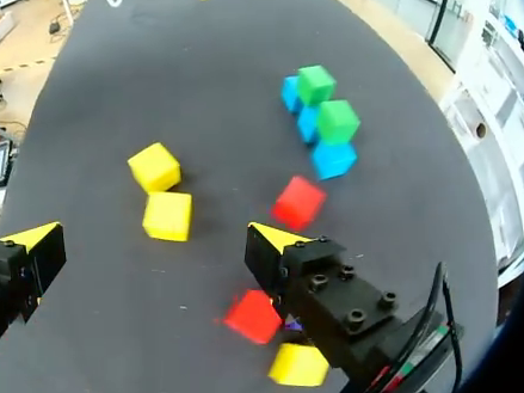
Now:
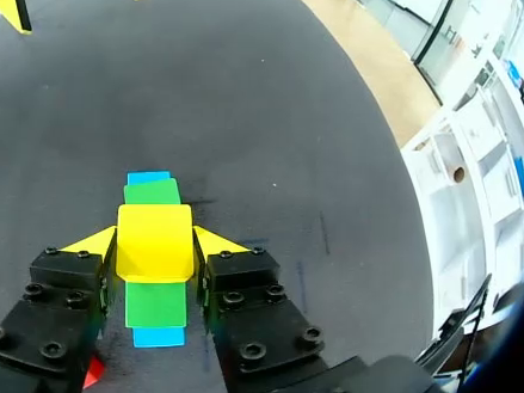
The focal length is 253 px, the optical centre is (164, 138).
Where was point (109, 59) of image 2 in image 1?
[228, 33]
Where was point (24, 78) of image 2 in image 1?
[165, 45]
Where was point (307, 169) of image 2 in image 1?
[370, 86]
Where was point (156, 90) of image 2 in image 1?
[271, 48]
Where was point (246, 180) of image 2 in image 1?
[342, 91]
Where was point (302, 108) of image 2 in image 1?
[355, 57]
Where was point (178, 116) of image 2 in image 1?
[291, 61]
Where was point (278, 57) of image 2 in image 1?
[331, 31]
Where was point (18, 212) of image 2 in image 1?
[211, 118]
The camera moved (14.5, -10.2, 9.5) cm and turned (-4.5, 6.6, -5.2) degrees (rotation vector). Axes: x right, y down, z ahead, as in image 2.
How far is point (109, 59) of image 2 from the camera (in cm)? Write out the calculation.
In image 1: (228, 33)
Lens distortion: too large to triangulate
Estimated depth ≈ 28.7 cm
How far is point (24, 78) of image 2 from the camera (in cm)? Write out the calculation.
In image 1: (165, 45)
Lens distortion: too large to triangulate
Estimated depth ≈ 26.8 cm
